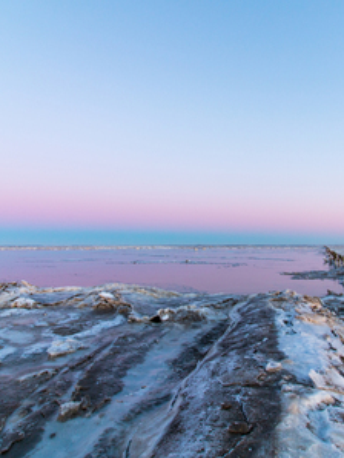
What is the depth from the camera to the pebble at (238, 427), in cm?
329.3
